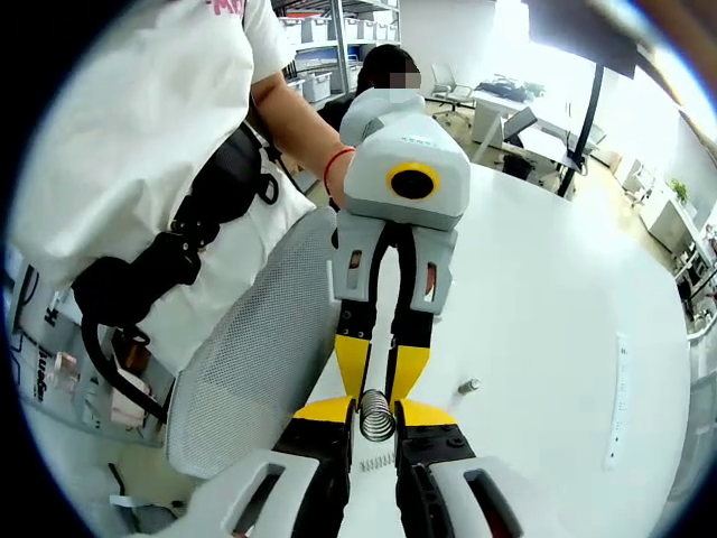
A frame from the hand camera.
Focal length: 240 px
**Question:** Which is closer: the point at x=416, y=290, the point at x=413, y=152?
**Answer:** The point at x=413, y=152

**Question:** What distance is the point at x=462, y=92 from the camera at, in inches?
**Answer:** 91.1 inches

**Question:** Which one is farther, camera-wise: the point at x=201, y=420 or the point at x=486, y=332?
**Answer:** The point at x=486, y=332

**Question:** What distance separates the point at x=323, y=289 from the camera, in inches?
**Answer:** 14.3 inches

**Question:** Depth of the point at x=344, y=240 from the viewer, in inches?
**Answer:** 5.9 inches

